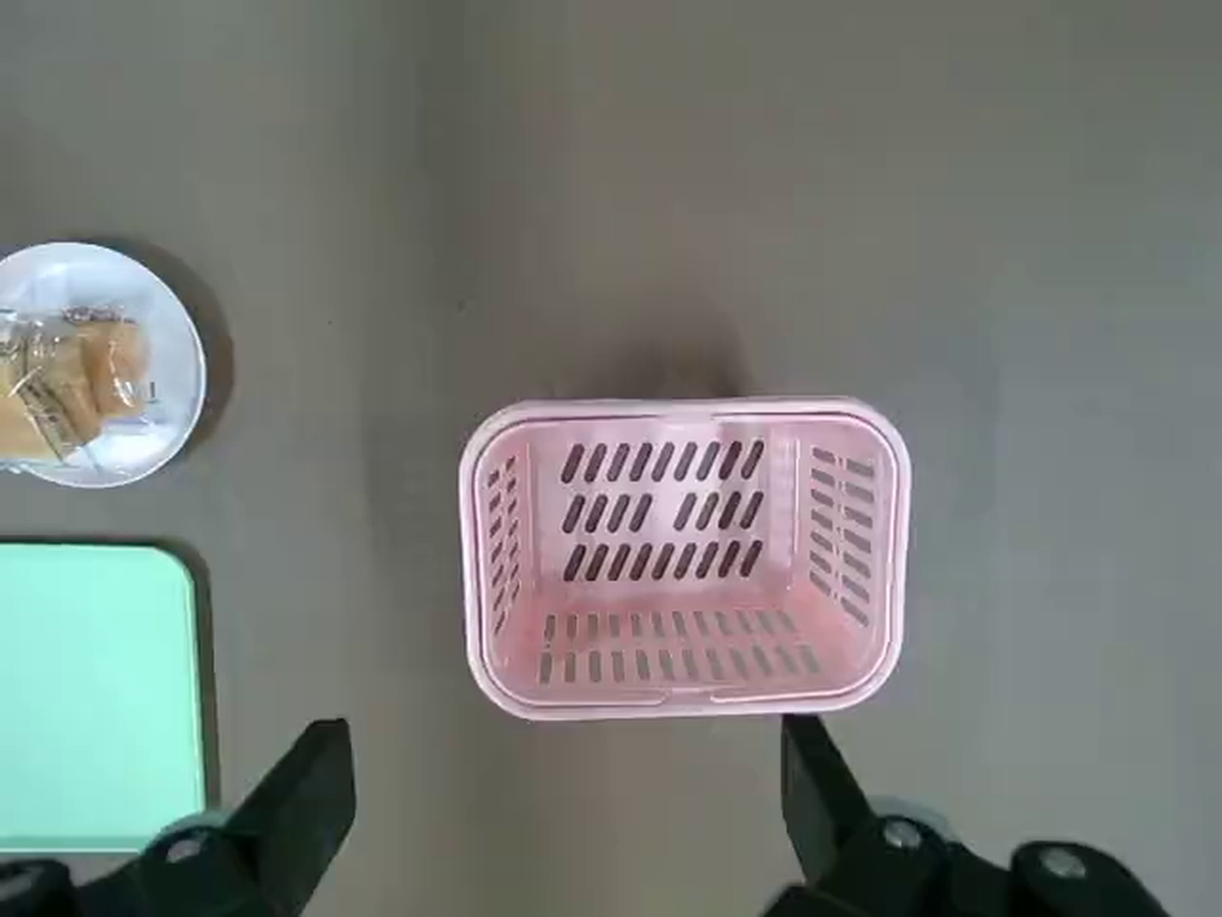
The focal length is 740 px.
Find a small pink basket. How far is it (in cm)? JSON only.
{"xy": [676, 558], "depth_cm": 61.0}
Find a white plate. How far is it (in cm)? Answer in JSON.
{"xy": [52, 277], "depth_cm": 55.9}
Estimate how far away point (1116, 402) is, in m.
0.601
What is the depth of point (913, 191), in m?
0.573
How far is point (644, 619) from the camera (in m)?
0.585
